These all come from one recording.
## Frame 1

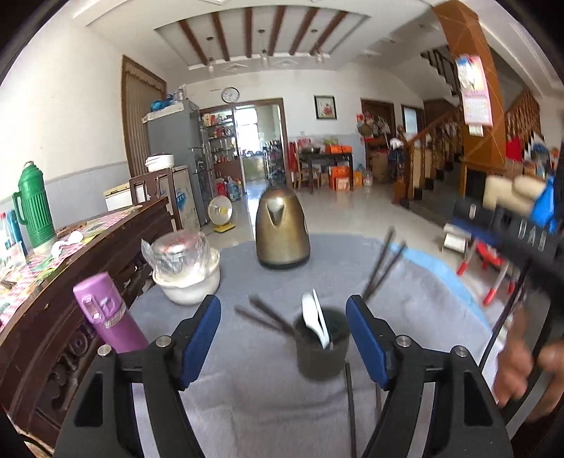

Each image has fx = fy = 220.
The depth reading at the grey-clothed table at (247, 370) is 0.3 meters.
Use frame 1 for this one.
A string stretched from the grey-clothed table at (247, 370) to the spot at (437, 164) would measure 3.7 meters.
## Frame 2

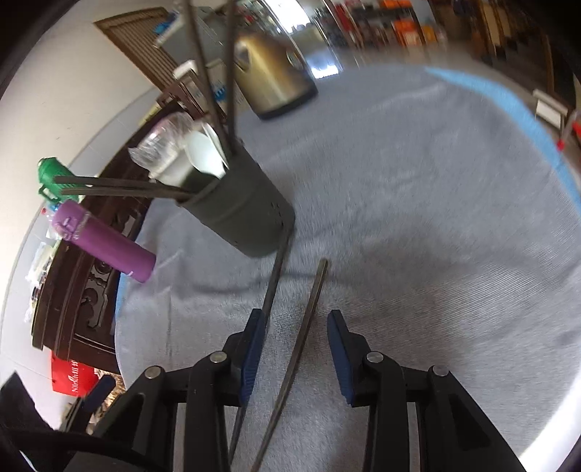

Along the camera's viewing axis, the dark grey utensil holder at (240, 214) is 0.2 meters out.
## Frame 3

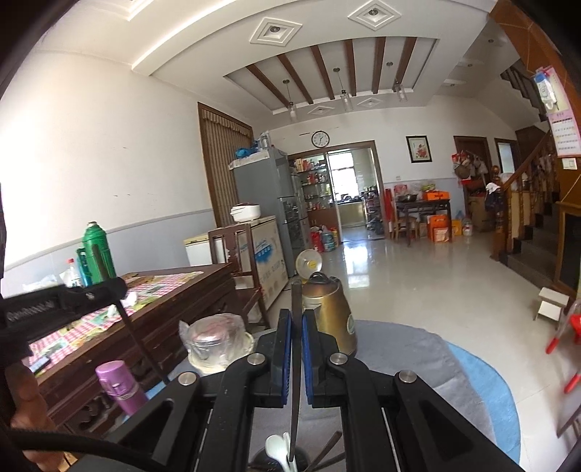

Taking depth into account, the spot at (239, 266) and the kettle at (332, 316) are 1.3 meters apart.
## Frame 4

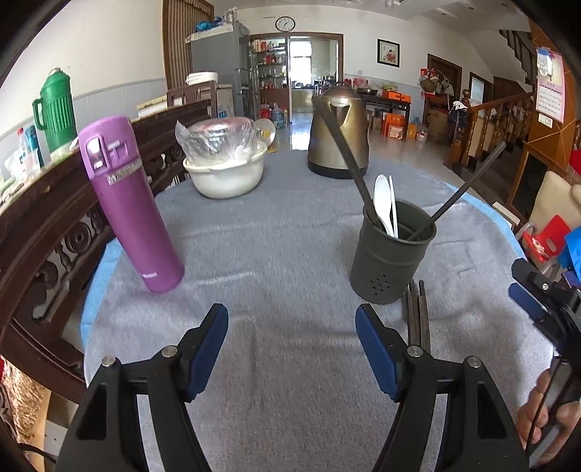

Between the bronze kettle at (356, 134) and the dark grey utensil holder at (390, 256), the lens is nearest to the dark grey utensil holder.
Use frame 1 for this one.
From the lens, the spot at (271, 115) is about 4.2 meters away.
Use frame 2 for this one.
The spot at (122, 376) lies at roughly 0.3 meters from the camera.
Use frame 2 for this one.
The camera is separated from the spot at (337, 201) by 0.2 meters.
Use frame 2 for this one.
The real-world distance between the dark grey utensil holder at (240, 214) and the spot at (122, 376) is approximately 0.4 meters.
